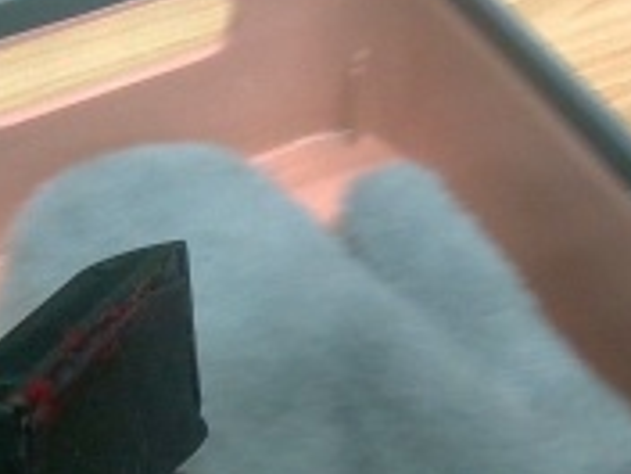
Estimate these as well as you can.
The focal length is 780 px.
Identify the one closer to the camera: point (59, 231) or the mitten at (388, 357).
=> mitten at (388, 357)
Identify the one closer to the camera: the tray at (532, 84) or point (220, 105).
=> tray at (532, 84)
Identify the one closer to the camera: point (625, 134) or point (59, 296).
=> point (59, 296)
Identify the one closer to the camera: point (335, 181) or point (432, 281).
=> point (432, 281)
